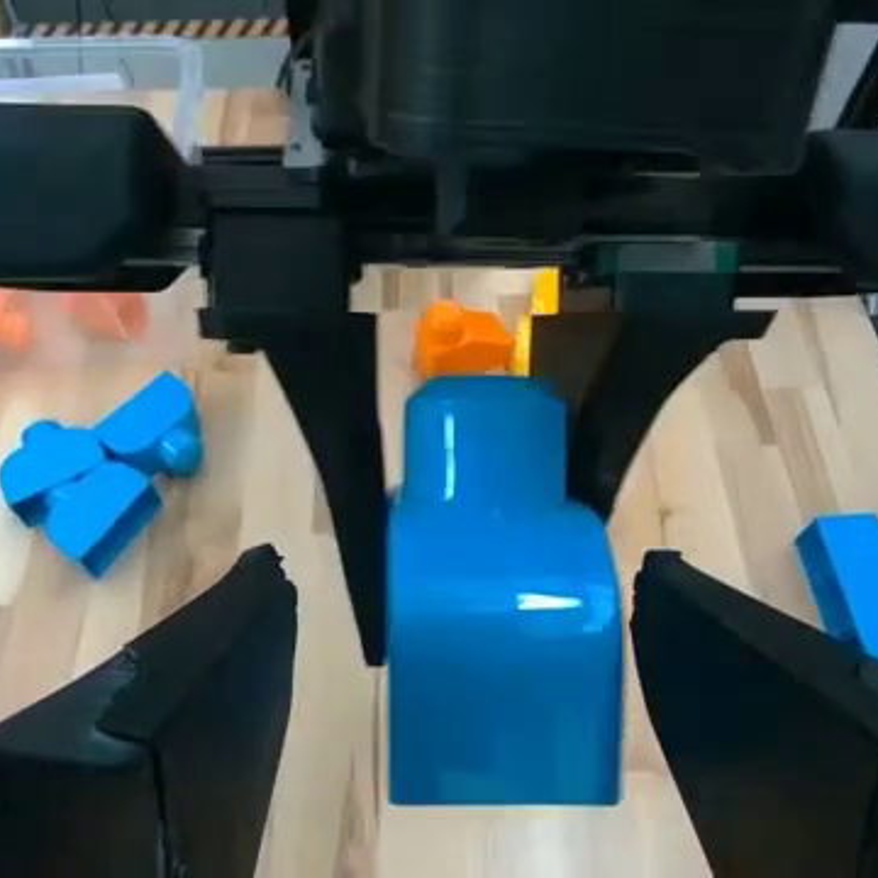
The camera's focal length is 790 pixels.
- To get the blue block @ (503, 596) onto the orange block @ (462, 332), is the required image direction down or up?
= up
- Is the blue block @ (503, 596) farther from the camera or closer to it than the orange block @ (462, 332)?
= closer
